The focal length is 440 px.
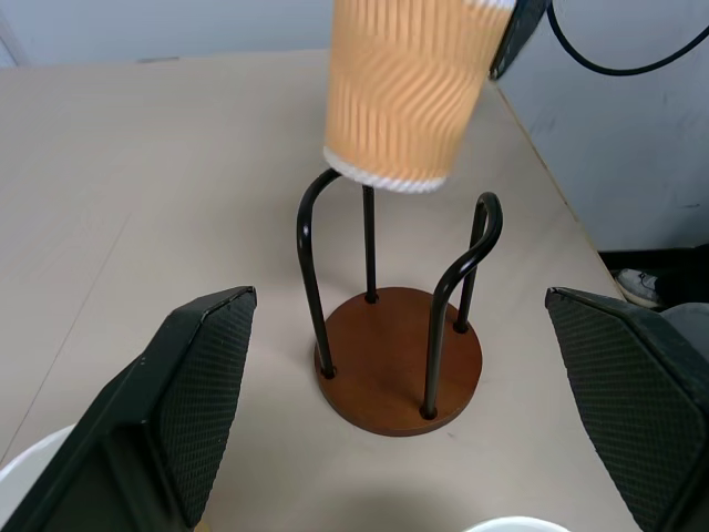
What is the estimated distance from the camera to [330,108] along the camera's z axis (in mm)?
183

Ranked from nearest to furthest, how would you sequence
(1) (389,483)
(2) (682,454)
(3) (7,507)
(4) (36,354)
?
(2) (682,454)
(3) (7,507)
(1) (389,483)
(4) (36,354)

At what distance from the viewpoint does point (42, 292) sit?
34.0 centimetres

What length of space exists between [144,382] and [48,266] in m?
0.374

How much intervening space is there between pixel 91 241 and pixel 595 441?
0.408 m

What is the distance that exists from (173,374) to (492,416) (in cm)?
23.1

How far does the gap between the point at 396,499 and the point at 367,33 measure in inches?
8.60

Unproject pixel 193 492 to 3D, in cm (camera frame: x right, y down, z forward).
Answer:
(-2.6, 3.6, 7.0)

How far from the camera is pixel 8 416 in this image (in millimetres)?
271

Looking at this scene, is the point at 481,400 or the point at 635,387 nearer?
the point at 635,387

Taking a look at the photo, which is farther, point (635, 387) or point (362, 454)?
point (362, 454)

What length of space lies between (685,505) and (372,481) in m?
0.194

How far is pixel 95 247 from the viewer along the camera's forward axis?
14.59 inches

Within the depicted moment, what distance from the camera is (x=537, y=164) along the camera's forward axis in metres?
0.414

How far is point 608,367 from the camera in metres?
0.079

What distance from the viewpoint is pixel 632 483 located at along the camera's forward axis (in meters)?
0.073

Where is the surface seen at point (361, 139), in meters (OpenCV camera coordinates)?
(0.003, -0.053, 0.177)

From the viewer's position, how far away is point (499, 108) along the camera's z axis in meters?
0.484

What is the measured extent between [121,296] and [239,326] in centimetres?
28.5

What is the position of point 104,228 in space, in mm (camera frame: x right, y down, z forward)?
(-224, -36, 387)

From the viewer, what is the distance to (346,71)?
0.167 metres

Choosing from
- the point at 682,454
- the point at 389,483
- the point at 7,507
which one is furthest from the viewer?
the point at 389,483
